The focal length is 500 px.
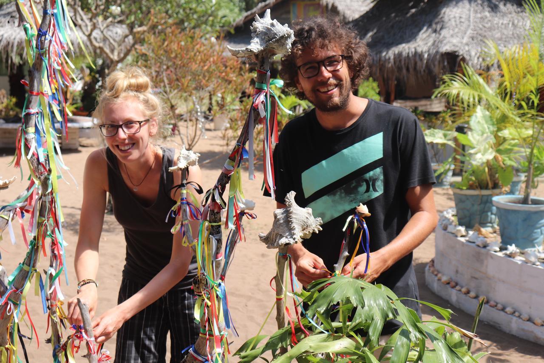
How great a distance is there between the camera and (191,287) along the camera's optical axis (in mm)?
2051

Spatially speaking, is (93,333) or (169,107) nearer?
(93,333)

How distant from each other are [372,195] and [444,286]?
310 centimetres

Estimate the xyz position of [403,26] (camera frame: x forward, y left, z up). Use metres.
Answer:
(11.71, -3.05, 3.60)

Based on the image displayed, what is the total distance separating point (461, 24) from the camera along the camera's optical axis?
1073cm

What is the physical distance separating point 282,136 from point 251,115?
2.85 ft

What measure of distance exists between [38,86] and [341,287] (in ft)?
3.30

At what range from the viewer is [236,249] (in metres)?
5.90

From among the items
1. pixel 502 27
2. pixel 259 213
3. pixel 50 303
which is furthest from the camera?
pixel 502 27

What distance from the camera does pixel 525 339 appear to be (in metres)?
3.86

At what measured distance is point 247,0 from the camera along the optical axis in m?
28.2

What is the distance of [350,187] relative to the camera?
6.22 feet

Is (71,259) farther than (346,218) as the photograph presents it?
Yes

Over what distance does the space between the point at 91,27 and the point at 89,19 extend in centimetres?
141

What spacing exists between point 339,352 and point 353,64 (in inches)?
49.5

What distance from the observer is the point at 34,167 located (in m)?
1.44

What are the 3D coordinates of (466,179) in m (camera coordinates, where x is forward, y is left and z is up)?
(4.96, -1.91, 0.02)

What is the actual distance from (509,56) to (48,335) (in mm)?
4393

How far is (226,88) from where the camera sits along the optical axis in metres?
6.34

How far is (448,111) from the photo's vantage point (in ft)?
32.3

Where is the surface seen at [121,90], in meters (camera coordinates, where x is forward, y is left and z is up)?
(1.84, 0.55, 0.33)

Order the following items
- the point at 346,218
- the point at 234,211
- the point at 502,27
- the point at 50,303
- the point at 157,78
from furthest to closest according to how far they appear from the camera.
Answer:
the point at 502,27 → the point at 157,78 → the point at 346,218 → the point at 50,303 → the point at 234,211

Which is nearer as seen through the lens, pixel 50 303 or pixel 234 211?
pixel 234 211
